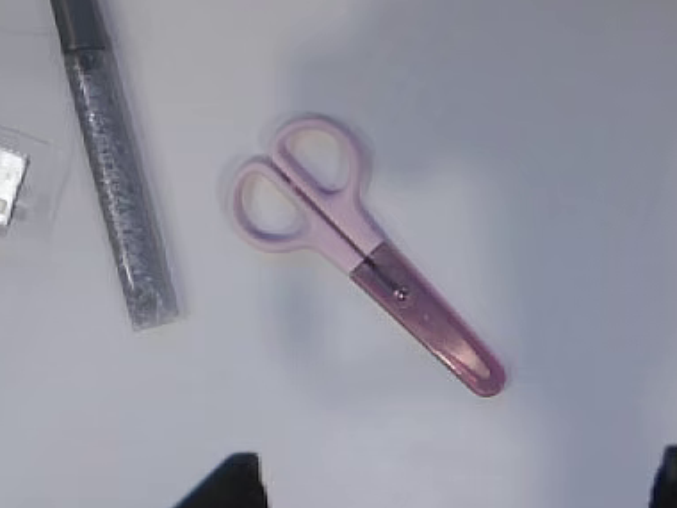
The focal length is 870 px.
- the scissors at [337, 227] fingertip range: 0.204 m
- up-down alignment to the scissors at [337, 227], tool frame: 0.035 m down
